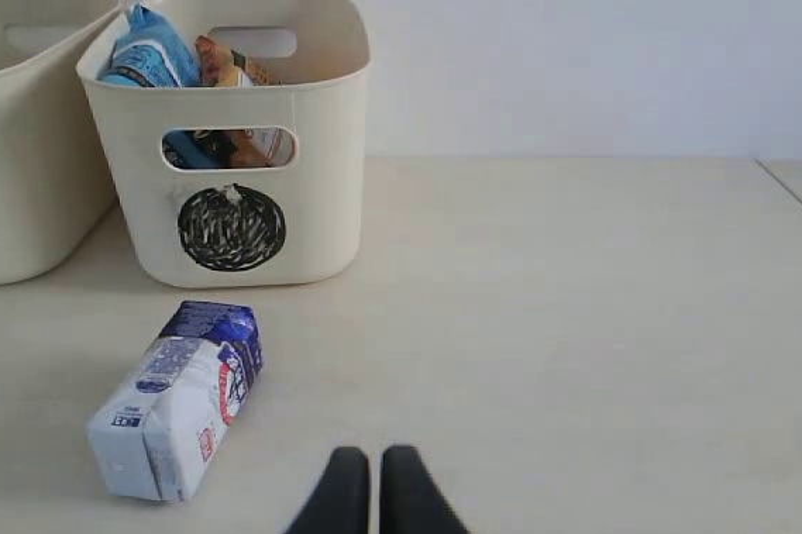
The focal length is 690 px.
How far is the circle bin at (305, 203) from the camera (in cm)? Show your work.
Actual span ≈ 15.8 cm
Edges: (103, 143), (364, 143)
Span in pixels = 364 - 103 = 261 px
Distance = focal length * actual span / span in pixels = 690 * 15.8 / 261 = 41.8 cm
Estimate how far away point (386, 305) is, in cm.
46.7
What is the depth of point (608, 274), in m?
0.502
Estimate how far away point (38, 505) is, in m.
0.331
